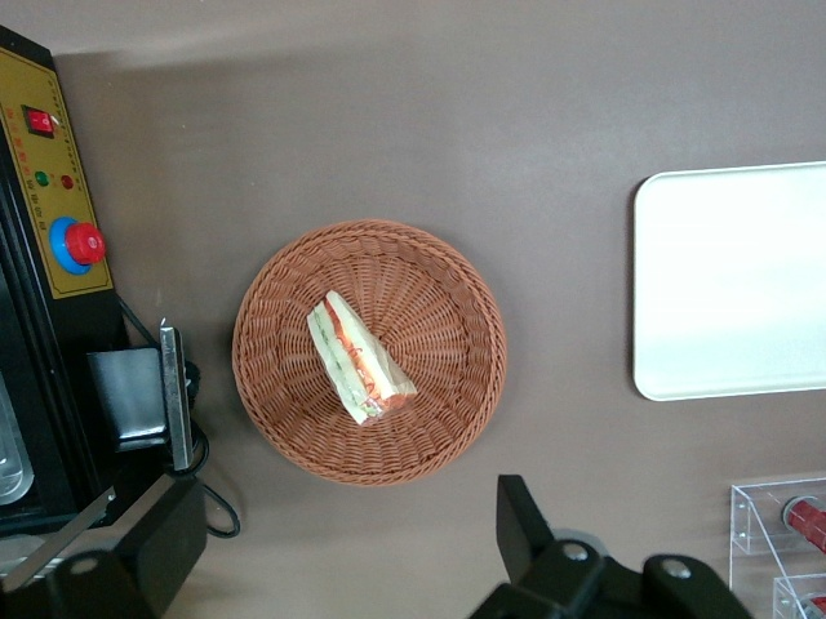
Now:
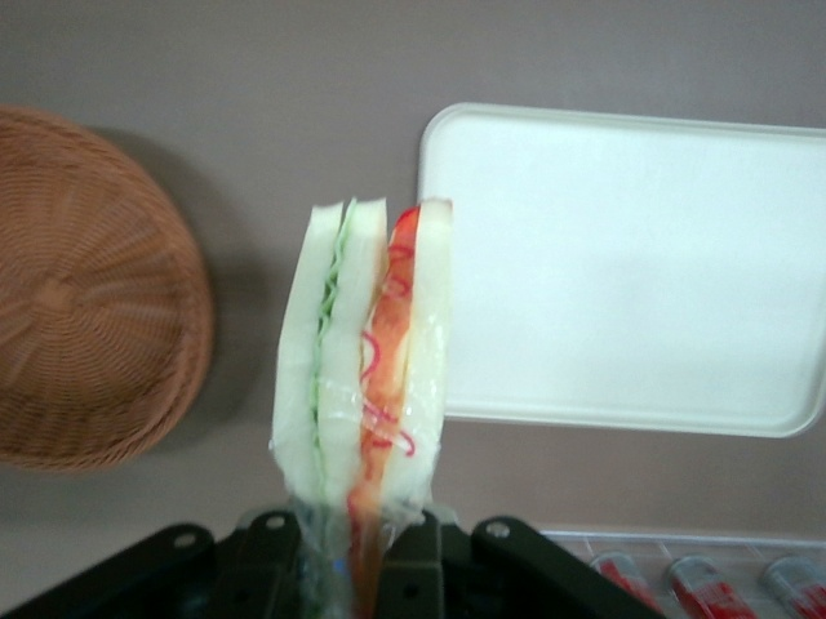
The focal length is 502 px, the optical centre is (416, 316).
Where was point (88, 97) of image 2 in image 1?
[392, 205]
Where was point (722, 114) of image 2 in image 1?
out of view
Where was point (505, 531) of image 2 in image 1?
on the gripper
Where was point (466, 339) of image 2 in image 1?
[671, 342]
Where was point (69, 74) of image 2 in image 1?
[379, 191]
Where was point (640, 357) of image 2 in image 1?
[801, 339]
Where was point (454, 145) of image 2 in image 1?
[653, 205]
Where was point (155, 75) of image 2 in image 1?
[440, 184]
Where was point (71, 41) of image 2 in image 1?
[382, 170]
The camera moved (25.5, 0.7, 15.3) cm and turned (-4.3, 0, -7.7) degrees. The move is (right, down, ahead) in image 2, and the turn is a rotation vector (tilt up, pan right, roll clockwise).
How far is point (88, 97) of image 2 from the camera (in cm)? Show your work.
Same point in image 1: (392, 205)
Lens distortion: small
Corrected for the turn = (392, 205) rotated by (4.3, 0, 7.7) degrees = (409, 163)
Disparity in x = 409 − 88 = 321 px
Pixels from centre = 409 − 416 = -7 px
Depth = (focal length × move right − pixels from centre × move ahead) ÷ disparity = (502 × 25.5 − (-7) × 15.3) ÷ 321 = (12801 − (-107.1)) ÷ 321 = 12908.1 ÷ 321 = 40.2 cm
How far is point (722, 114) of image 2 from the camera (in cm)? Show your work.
Same point in image 1: out of view, so can't triangulate
Estimated depth ≈ 39.5 cm
